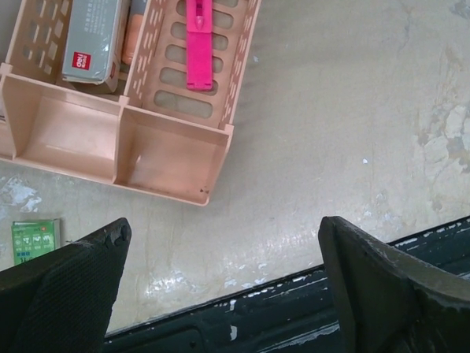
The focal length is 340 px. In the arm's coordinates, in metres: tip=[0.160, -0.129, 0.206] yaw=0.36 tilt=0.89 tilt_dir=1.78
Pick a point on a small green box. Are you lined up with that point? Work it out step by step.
Small green box: pixel (36, 234)
Spot straight below the gripper: (206, 203)
Offset right in the image: about -0.146 m
Offset up in the image: about -0.028 m
Image right, in the arm's axes = (cos(yaw), sin(yaw)) = (cos(0.36), sin(0.36)) = (0.936, 0.352)
Image up, in the arm's axes = (-sin(yaw), cos(yaw)) = (-0.352, 0.936)
Move = offset right * image right + offset up * image up = -0.146 * (0.936, 0.352) + (-0.028) * (-0.352, 0.936) = (-0.127, -0.078) m
New position = tip + move = (0.160, -0.129) + (-0.127, -0.078) = (0.033, -0.207) m
Distance to move = sqrt((-0.127)^2 + (-0.078)^2) = 0.149 m
Lined up (within 0.02 m)? 0.149 >= 0.02, so no
